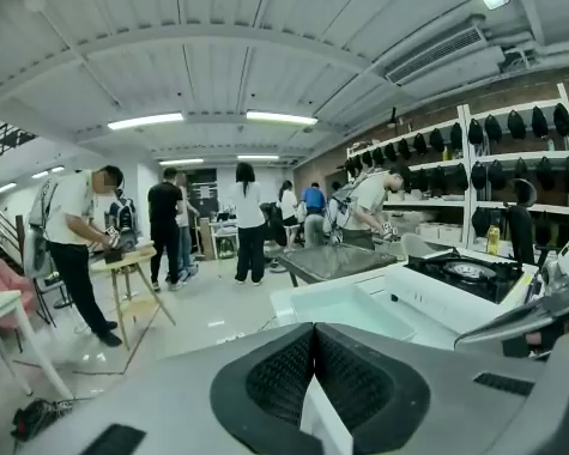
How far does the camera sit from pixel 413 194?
77.29 inches

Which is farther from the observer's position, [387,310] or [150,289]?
[150,289]

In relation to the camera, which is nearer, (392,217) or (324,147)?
(392,217)

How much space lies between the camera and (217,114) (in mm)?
3269

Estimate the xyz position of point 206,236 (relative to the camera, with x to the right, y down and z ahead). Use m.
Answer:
(-1.648, 0.180, 3.759)

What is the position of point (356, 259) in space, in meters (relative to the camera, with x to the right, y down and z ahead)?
(0.467, 0.208, 1.112)

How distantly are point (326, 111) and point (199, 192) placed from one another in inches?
163.31

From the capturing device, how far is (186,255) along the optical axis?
10.483 ft

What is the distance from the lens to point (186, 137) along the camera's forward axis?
4.09 meters

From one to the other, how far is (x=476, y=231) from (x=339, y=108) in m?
3.30

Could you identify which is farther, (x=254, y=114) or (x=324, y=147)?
(x=324, y=147)

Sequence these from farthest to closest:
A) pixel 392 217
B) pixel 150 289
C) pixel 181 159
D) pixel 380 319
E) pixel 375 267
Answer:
1. pixel 181 159
2. pixel 392 217
3. pixel 150 289
4. pixel 375 267
5. pixel 380 319

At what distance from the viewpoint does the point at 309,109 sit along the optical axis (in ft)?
10.86

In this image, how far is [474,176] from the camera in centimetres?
112.7

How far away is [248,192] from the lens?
2157 mm

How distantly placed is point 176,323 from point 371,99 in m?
4.48

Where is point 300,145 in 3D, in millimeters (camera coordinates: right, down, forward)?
(435, -2534, 5334)

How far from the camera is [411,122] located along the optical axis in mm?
2366

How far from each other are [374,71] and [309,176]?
4.05m

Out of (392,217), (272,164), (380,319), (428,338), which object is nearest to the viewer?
(428,338)

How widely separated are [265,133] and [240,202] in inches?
120.68

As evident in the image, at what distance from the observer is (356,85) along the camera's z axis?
241.9cm

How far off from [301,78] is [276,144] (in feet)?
9.36
